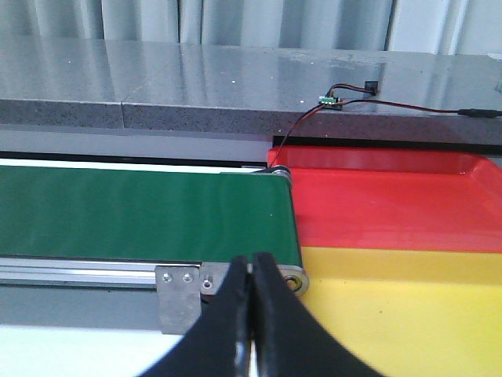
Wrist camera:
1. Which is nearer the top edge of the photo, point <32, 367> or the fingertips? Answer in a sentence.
The fingertips are nearer the top of the photo than point <32, 367>.
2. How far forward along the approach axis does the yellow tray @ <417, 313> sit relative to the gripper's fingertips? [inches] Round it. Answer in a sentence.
Counting only the direction the gripper points, the yellow tray @ <417, 313> is ahead of the jaw tips by 7 inches.
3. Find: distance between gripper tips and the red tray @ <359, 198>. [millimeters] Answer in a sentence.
Measured from the fingertips, the red tray @ <359, 198> is 433 millimeters away.
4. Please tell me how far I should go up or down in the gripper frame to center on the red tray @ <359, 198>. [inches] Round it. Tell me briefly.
Move the gripper 5 inches down.
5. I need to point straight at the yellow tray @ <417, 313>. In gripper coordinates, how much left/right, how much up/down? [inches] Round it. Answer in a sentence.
It's 6 inches right and 6 inches down in the gripper's frame.
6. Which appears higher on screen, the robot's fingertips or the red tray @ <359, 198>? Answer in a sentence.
The red tray @ <359, 198> is higher in the image.
